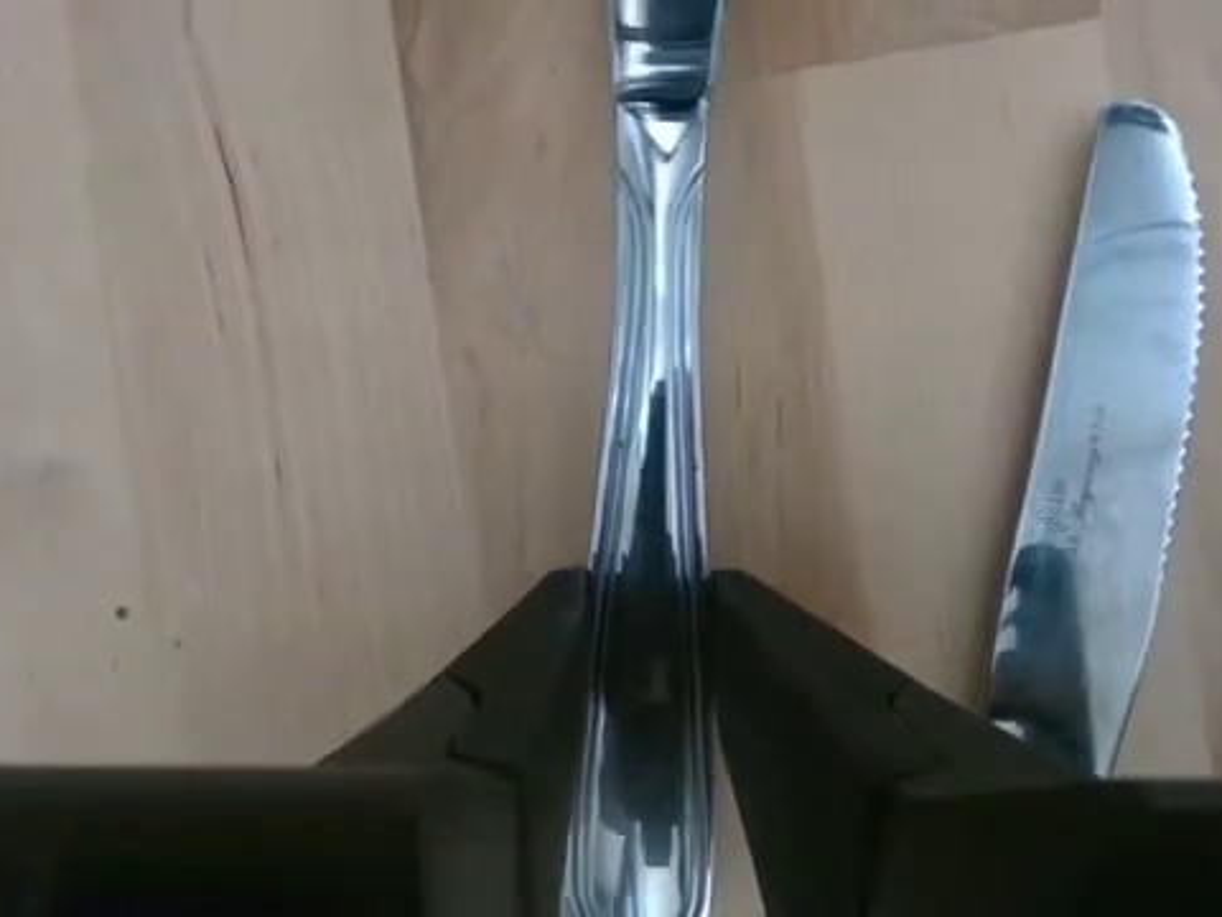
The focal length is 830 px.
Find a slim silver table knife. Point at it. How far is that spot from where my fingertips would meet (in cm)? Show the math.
Where the fingertips would meet: at (660, 603), depth ≈ 10.9 cm
Slim silver table knife: at (1111, 444), depth ≈ 8.8 cm
Forward = object depth - fingertip depth = 8.8 - 10.9 = -2.1 cm
Right of the fingertips ≈ 4.6 cm
Down from the fingertips ≈ -2.0 cm
Total distance = √(forward² + right² + down²) = √((-2.1)² + 4.6² + (-2.0)²) = 5.4 cm
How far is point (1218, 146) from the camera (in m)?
0.086
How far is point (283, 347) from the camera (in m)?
0.092
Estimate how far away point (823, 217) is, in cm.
8.8
